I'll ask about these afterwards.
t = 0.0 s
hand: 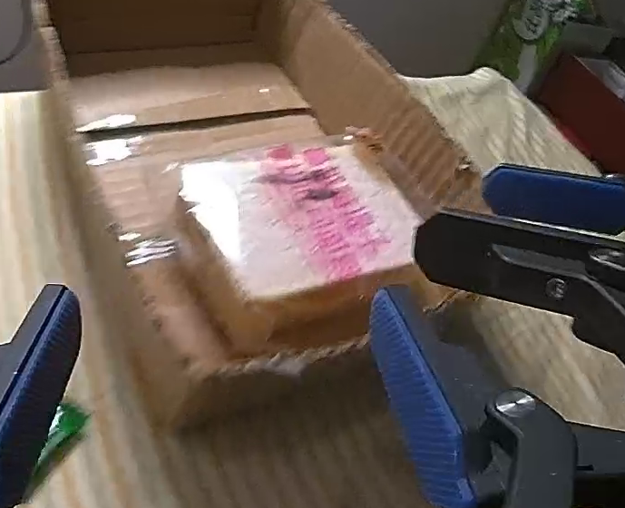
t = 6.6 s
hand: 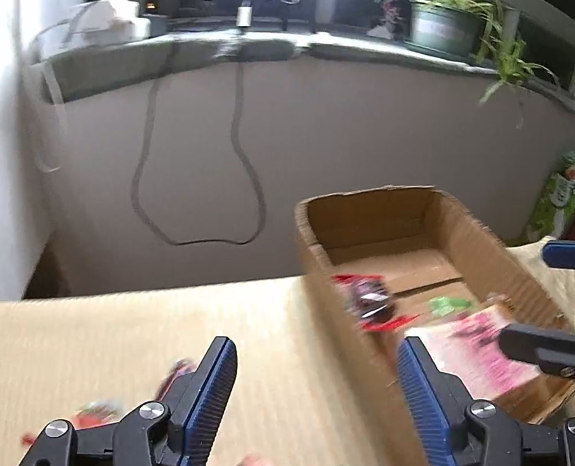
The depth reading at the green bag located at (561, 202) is 690 mm.
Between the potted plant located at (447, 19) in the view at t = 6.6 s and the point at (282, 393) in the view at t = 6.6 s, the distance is 673 mm.
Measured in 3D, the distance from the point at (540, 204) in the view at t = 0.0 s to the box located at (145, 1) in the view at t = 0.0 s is 266 mm.
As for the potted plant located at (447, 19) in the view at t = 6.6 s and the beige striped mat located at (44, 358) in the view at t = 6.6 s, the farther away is the potted plant.
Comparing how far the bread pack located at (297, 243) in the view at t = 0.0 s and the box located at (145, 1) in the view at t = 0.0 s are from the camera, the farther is the box.
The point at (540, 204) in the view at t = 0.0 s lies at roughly 185 mm from the camera.
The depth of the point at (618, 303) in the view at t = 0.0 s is 101 mm.
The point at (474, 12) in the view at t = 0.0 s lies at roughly 834 mm from the camera.
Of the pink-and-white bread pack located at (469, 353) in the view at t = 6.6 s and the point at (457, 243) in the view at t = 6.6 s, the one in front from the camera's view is the pink-and-white bread pack located at (469, 353) in the view at t = 6.6 s.
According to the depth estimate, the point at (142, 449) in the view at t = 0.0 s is 199 mm from the camera.
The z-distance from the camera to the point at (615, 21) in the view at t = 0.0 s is 1025 mm.
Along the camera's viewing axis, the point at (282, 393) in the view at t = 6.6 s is 228 mm out.
